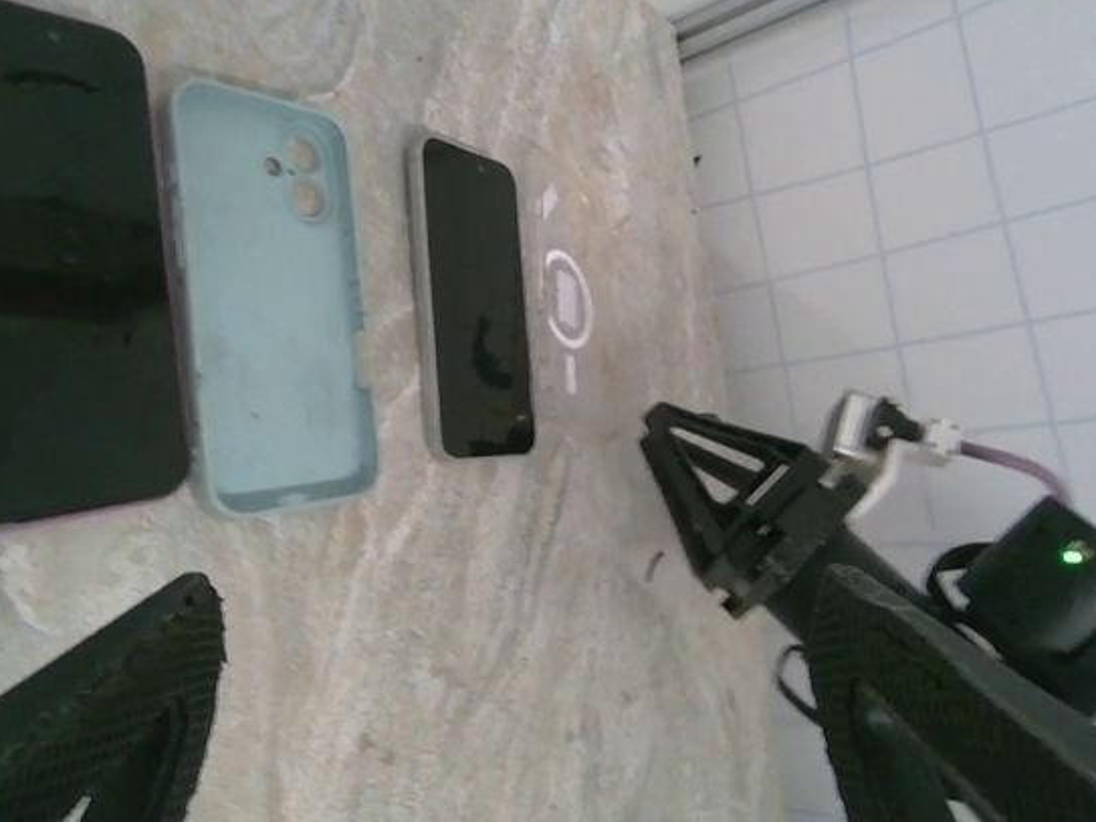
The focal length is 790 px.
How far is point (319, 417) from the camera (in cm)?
29.3
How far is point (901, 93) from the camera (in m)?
0.606
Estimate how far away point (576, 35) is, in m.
0.514
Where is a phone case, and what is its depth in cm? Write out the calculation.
Position in the image: (287, 439)
Endpoints: (256, 94), (290, 507)
Size in pixels = sqrt((290 - 256)**2 + (507 - 94)**2) = 414 px
Physical size ~ 15.1 cm
Depth = focal length * physical size / size in pixels = 790 * 15.1 / 414 = 28.8 cm
